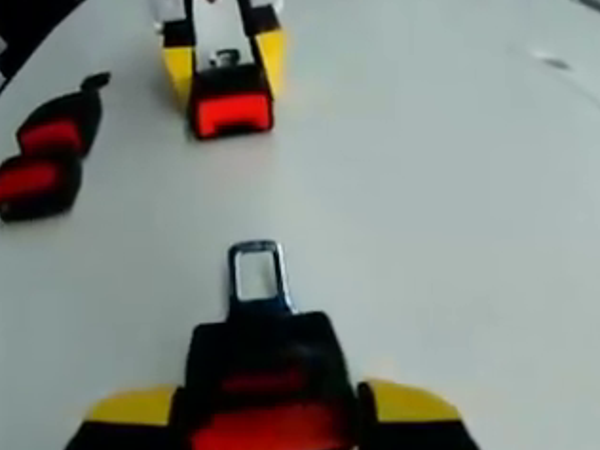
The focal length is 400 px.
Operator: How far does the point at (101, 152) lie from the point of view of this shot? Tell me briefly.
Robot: Its depth is about 24.3 cm.
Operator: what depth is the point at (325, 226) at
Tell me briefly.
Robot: About 19.2 cm from the camera.
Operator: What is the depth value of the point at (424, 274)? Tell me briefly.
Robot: It's 17.1 cm away.
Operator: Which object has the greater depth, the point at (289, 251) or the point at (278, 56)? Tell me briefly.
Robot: That's the point at (278, 56).
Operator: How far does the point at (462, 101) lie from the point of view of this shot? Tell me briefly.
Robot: That's 28.8 cm.
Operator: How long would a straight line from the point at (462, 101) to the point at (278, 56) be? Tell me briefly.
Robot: It's about 14.8 cm.
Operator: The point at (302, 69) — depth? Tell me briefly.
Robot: Around 32.8 cm.
